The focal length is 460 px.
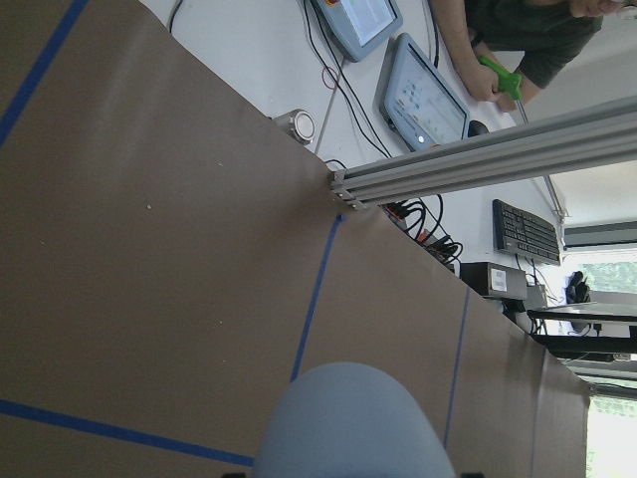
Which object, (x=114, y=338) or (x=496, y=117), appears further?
(x=496, y=117)

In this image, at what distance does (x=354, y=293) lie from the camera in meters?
0.70

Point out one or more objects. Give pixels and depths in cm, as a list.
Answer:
- aluminium post [478, 164]: 53.1 cm

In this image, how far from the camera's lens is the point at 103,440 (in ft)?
1.42

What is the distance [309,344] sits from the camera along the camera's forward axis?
2.052ft

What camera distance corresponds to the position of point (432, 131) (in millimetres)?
1063

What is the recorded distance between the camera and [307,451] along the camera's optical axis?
0.439 ft

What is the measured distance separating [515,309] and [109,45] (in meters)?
1.07

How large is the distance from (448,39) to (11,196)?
3.611ft

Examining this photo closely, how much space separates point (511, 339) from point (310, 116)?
698 mm

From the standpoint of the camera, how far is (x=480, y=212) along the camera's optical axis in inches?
49.86

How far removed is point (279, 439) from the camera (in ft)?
0.49

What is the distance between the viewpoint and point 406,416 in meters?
0.15

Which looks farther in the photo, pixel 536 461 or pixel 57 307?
pixel 536 461

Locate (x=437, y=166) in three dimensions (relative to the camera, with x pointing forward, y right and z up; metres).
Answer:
(0.557, 0.143, 0.089)

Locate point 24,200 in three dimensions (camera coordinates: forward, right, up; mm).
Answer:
(405, -259, 36)

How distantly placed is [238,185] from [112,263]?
177mm
